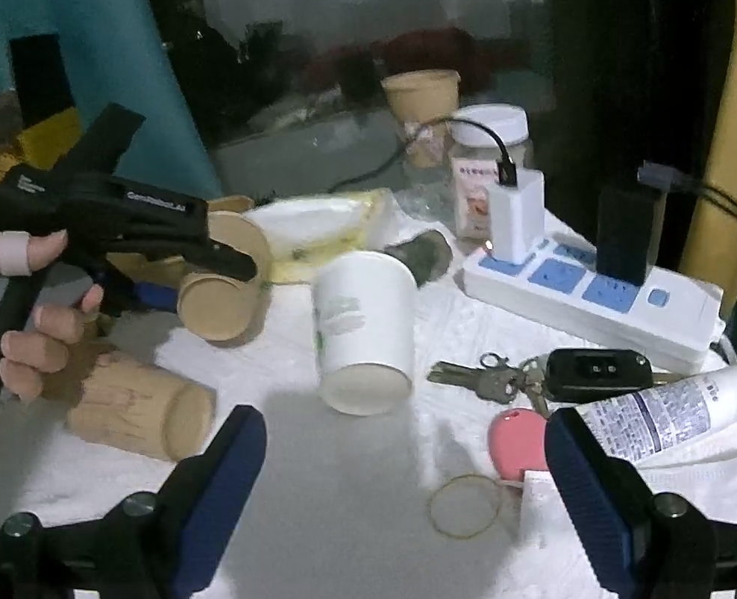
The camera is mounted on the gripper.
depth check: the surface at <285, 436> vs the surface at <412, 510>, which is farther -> In terms of distance to the camera, between the surface at <285, 436> and the surface at <412, 510> the larger belongs to the surface at <285, 436>.
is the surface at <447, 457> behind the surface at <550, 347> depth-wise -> No.
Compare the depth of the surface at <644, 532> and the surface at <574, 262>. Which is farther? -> Measured from the camera, the farther of the surface at <644, 532> and the surface at <574, 262> is the surface at <574, 262>.
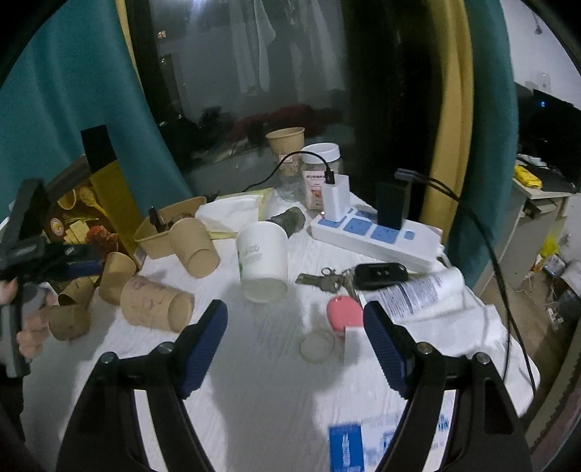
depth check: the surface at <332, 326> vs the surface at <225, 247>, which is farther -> In terms of distance to the camera, between the surface at <332, 326> and the surface at <225, 247> the larger belongs to the surface at <225, 247>.
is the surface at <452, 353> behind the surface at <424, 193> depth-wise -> No.
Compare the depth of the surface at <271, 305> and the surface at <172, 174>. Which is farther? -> Measured from the camera, the farther of the surface at <271, 305> and the surface at <172, 174> is the surface at <172, 174>.
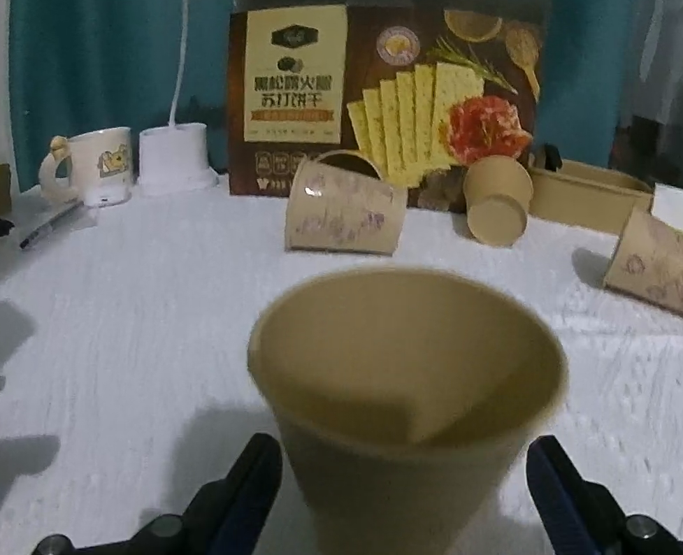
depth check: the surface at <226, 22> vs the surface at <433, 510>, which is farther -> In terms of distance to the camera, between the surface at <226, 22> and the surface at <433, 510> the larger belongs to the surface at <226, 22>.
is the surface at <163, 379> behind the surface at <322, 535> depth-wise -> Yes.
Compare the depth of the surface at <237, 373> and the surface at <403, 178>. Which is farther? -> Measured from the camera, the farther of the surface at <237, 373> and the surface at <403, 178> is the surface at <403, 178>.
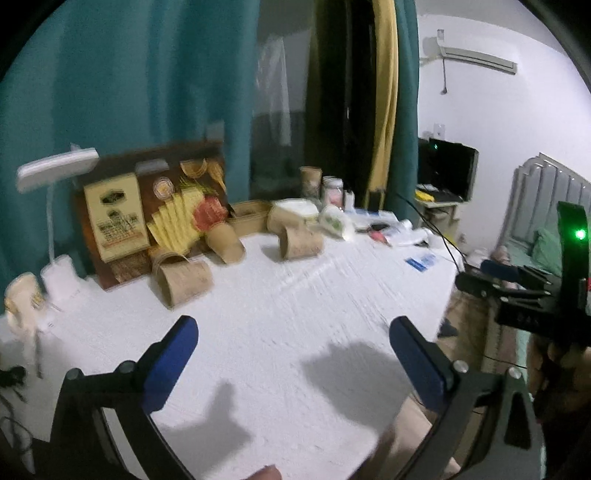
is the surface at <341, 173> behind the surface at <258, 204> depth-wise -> Yes.
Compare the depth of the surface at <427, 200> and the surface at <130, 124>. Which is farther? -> Measured from the camera, the farther of the surface at <427, 200> and the surface at <130, 124> is the surface at <427, 200>.
